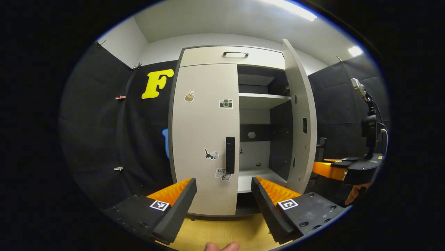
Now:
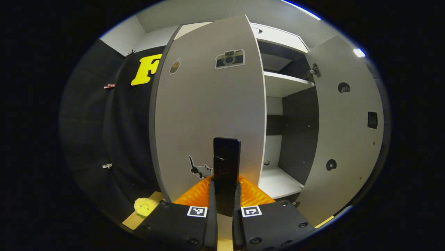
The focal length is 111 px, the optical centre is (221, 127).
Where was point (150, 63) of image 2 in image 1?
[158, 79]
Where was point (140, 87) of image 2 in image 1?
[150, 100]
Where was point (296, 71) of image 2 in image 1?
[278, 86]
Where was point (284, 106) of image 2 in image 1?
[271, 116]
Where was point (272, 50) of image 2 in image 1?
[258, 72]
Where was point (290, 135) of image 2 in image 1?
[275, 141]
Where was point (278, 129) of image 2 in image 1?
[267, 136]
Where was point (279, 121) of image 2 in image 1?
[268, 129]
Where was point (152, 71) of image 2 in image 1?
[160, 87]
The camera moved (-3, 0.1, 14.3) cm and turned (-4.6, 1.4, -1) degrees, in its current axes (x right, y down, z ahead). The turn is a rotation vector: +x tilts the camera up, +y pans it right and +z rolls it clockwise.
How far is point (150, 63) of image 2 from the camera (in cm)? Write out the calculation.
In image 1: (158, 79)
Lens distortion: too large to triangulate
Estimated depth ≈ 58.9 cm
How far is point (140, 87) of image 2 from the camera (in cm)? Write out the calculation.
In image 1: (150, 100)
Lens distortion: too large to triangulate
Estimated depth ≈ 59.1 cm
